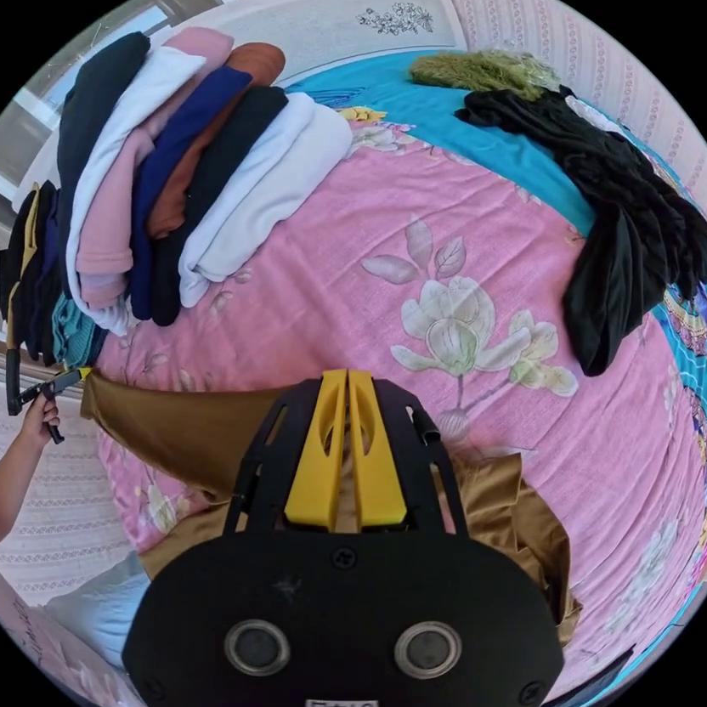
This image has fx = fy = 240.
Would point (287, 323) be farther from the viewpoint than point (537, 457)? Yes
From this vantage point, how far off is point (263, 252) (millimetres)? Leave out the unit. 252
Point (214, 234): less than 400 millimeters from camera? Yes
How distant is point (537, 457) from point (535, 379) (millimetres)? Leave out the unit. 61
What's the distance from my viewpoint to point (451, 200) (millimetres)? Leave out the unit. 217
